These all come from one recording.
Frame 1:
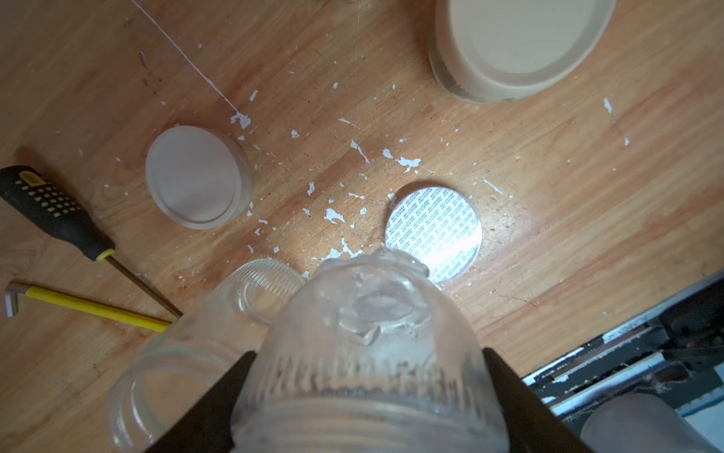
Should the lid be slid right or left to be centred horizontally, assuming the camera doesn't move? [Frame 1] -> right
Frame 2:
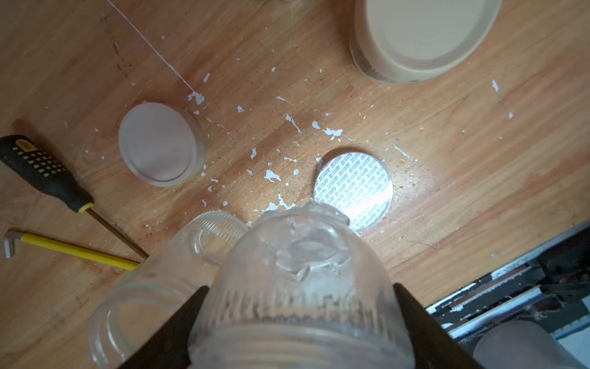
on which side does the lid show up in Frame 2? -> left
